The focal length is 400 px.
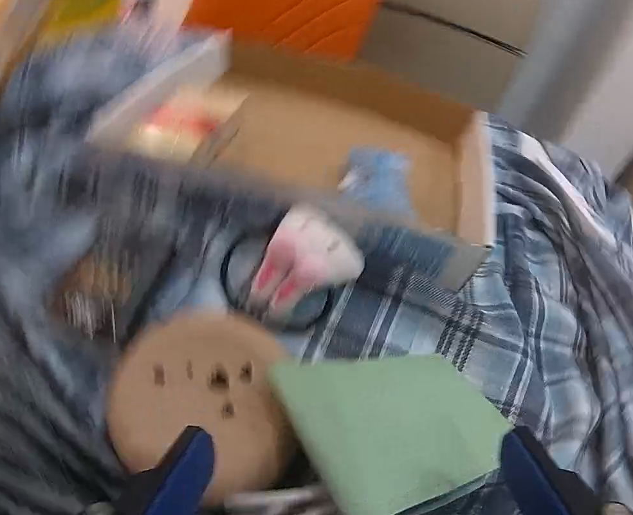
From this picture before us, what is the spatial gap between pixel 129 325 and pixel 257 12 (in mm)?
626

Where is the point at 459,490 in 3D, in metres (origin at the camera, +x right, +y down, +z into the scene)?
(0.047, 0.077, 0.108)

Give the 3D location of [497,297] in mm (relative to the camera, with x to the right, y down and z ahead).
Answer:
(104, 21, 210)

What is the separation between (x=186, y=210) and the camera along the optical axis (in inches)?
8.42

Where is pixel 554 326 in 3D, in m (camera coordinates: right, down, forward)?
(0.145, 0.038, 0.208)

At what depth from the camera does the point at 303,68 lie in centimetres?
32.5

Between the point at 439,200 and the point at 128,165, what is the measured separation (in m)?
0.205

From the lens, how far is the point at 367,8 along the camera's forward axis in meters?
0.492

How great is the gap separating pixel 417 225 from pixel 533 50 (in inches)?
59.99

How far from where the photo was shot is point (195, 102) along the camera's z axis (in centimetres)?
26.2

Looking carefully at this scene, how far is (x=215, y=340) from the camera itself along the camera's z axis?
15.7 centimetres

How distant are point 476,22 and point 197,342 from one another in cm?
102.1

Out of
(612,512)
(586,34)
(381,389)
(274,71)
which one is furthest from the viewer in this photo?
(586,34)

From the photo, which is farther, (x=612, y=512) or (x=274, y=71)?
(x=274, y=71)

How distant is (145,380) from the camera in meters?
0.140

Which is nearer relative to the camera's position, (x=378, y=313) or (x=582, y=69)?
(x=378, y=313)

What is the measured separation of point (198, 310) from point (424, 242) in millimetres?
115

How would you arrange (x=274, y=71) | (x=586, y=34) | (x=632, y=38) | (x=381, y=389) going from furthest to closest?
(x=586, y=34)
(x=632, y=38)
(x=274, y=71)
(x=381, y=389)

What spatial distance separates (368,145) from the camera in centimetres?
30.0

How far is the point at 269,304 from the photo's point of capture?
188 mm

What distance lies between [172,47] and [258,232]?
0.310 metres

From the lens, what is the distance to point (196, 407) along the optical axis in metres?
0.137

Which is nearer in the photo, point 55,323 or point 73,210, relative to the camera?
point 55,323
